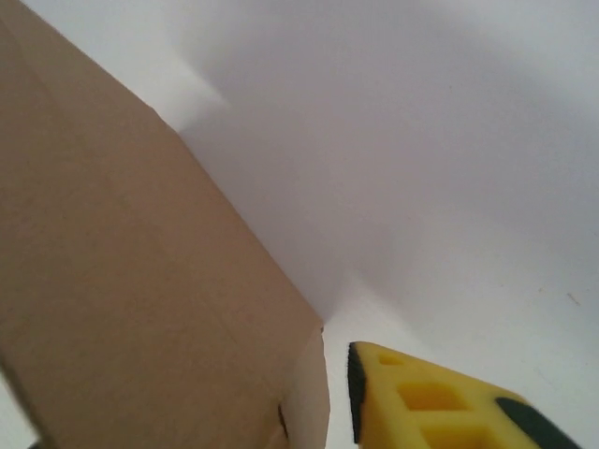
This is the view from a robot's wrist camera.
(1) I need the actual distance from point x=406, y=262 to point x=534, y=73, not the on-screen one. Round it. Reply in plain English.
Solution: I'd say 5 in.
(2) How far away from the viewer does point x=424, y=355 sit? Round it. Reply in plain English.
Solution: It's about 8 in away.
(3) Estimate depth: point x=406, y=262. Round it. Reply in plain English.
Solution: Close to 8 in.
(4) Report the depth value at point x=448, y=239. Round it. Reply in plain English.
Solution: 8 in or so.
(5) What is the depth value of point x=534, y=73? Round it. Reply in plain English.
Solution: Estimated at 8 in.
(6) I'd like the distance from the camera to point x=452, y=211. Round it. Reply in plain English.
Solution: That's 8 in.
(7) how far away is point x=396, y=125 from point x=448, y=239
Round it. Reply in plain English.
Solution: That's roughly 3 in.
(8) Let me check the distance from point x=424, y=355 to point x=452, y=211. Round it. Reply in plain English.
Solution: It's about 3 in.
